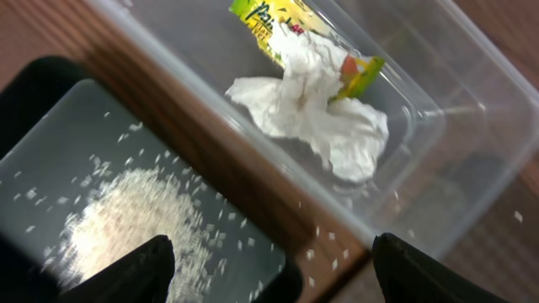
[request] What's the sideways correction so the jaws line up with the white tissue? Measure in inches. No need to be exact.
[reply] 2 inches to the right
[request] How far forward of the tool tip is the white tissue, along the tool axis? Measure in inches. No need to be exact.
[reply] 5 inches
